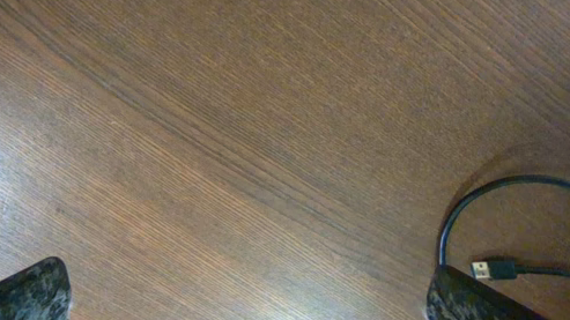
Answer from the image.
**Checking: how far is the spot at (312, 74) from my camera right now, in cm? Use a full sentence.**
Measured from the camera, the spot at (312, 74) is 27.7 cm away.

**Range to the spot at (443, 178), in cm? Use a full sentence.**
From the lens, the spot at (443, 178) is about 30.1 cm away.

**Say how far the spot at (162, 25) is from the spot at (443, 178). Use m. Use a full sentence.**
The Euclidean distance from the spot at (162, 25) to the spot at (443, 178) measures 0.240 m.

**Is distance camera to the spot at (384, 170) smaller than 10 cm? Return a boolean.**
false

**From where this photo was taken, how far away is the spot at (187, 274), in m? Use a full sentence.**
The camera sees the spot at (187, 274) at a depth of 0.289 m.

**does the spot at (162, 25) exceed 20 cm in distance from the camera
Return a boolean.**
true

